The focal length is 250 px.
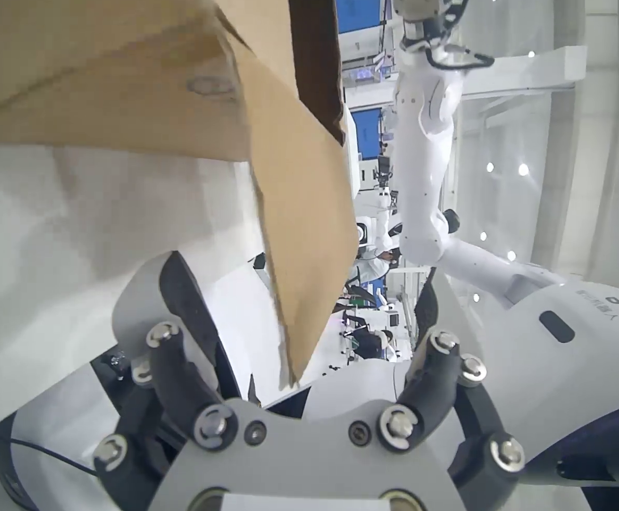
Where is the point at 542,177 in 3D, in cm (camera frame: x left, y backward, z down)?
(-438.6, -443.3, -147.7)

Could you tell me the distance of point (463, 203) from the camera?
6.185 metres

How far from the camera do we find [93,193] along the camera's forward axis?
0.577ft

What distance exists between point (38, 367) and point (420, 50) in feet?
1.704

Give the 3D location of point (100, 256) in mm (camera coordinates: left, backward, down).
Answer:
(157, -180, 1)

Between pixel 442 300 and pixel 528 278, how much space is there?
1.916ft

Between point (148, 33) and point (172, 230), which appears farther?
point (172, 230)

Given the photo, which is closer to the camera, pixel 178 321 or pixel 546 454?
pixel 178 321

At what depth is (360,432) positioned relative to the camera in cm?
6.0

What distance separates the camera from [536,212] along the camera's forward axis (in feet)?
15.393

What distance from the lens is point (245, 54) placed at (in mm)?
72

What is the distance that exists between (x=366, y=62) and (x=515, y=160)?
358.0 cm

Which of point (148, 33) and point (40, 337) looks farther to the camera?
point (40, 337)

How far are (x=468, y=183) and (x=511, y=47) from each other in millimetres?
2776

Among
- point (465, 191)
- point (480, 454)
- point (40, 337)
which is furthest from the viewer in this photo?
point (465, 191)

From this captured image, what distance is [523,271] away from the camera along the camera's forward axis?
0.521 meters

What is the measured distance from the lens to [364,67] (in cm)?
471.4

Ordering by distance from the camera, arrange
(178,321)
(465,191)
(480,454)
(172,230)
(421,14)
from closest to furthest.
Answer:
(480,454) < (178,321) < (172,230) < (421,14) < (465,191)

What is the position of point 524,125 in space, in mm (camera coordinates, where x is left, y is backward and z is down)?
(-4153, -4559, -2522)

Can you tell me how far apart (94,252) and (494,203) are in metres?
7.030

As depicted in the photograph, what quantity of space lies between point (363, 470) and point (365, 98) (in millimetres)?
6317

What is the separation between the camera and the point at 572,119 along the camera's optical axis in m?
3.695

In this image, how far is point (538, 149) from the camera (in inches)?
172.63
